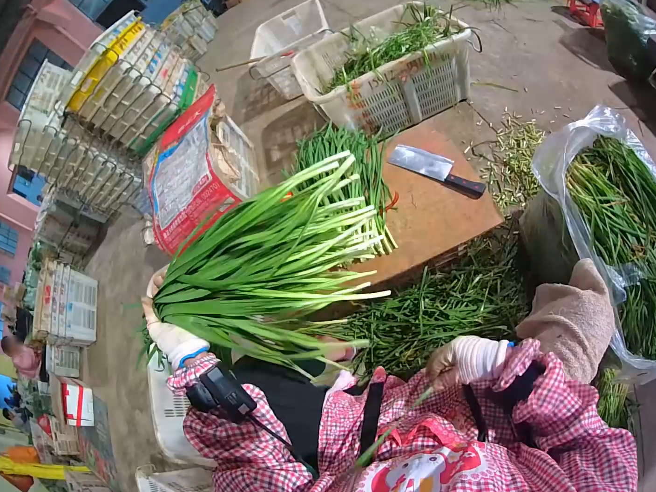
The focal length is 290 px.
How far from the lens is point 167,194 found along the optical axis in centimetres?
101.6

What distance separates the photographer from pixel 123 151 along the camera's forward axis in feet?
4.48

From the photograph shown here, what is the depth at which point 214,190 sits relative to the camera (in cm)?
92.8

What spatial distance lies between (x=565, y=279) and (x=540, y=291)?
0.07 meters

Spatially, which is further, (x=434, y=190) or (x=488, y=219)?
(x=434, y=190)

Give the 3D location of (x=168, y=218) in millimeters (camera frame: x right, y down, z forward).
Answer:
(-623, -108, 991)

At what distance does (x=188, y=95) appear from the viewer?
1.38 m

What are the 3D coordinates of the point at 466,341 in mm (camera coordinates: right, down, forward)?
(202, 139, 367)

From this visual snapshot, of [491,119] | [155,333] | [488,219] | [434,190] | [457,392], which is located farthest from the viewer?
[491,119]

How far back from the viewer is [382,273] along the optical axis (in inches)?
24.88

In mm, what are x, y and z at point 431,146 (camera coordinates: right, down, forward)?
(278, -268, 706)

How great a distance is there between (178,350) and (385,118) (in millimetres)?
1039

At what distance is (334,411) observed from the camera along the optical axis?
47.8 centimetres

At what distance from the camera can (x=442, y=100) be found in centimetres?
101.4

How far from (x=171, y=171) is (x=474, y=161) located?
1206 millimetres

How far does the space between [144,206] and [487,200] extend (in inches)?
52.06

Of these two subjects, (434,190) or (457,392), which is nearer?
(457,392)

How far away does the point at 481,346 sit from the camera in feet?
1.13

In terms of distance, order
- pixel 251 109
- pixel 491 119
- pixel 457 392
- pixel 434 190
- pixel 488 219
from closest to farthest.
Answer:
pixel 457 392
pixel 488 219
pixel 434 190
pixel 491 119
pixel 251 109

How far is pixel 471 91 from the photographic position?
3.355 ft

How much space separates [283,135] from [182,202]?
2.483ft

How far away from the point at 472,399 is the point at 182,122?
1.65 meters
